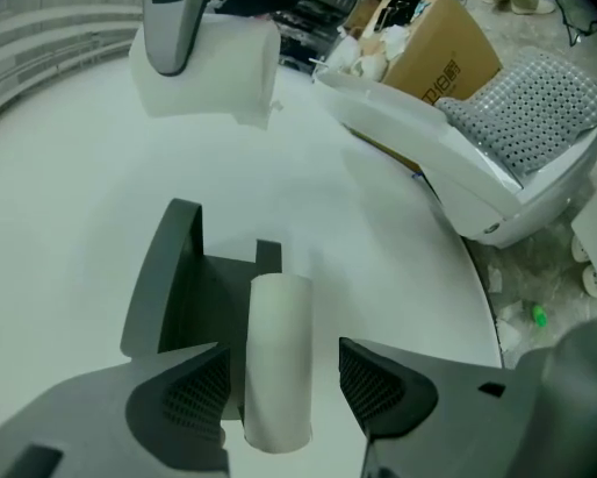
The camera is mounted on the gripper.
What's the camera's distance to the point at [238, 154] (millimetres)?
Somewhere near 301 mm.

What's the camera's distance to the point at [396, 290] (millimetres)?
Somewhere near 270 mm.

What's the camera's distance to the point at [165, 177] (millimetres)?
Somewhere near 218 mm.

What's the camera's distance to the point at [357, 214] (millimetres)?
Somewhere near 327 mm.

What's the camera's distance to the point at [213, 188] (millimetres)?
Somewhere near 241 mm.

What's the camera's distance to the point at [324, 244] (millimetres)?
Somewhere near 264 mm.

